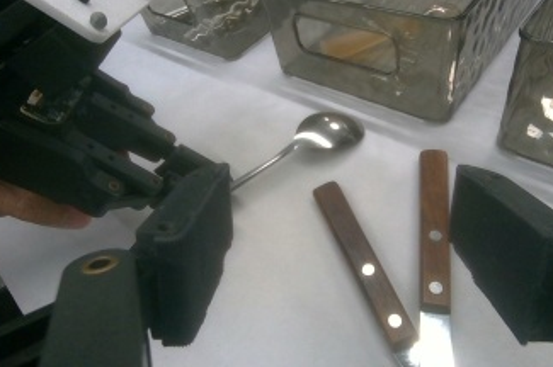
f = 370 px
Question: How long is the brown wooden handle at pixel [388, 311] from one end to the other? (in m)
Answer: 0.093

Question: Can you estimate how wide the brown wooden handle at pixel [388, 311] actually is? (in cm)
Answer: 1.3

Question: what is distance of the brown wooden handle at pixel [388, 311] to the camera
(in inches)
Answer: 6.5

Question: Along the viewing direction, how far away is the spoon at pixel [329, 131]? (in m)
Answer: 0.251

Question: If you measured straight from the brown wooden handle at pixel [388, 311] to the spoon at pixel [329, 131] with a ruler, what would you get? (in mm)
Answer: 125

